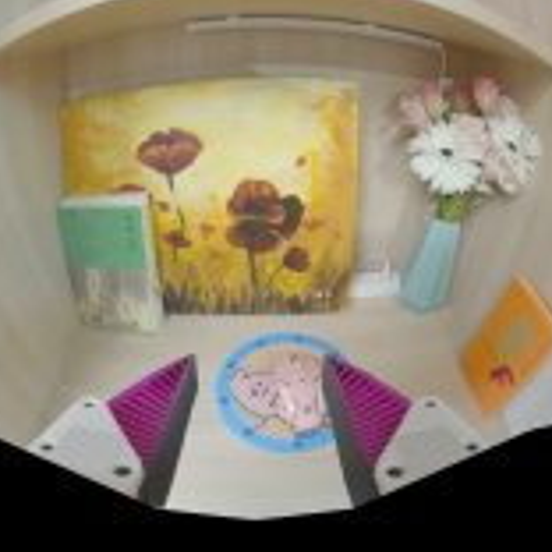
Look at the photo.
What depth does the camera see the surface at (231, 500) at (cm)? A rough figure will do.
Around 31 centimeters.
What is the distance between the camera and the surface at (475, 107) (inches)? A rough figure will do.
Close to 13 inches.
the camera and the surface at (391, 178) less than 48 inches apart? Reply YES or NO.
YES.
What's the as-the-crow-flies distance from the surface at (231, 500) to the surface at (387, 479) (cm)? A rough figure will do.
They're about 34 centimeters apart.
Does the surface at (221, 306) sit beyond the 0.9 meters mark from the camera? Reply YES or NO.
NO.
